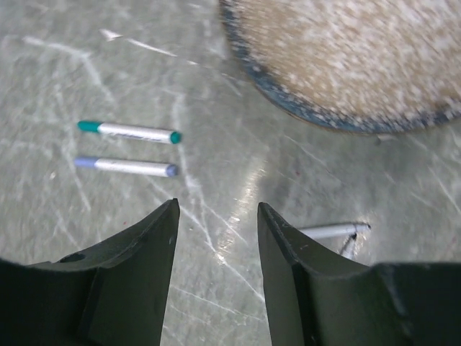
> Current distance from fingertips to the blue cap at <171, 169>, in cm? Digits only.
14.9
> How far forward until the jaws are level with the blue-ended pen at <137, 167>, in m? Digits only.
0.112
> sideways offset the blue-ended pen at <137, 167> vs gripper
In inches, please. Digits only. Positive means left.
3.6
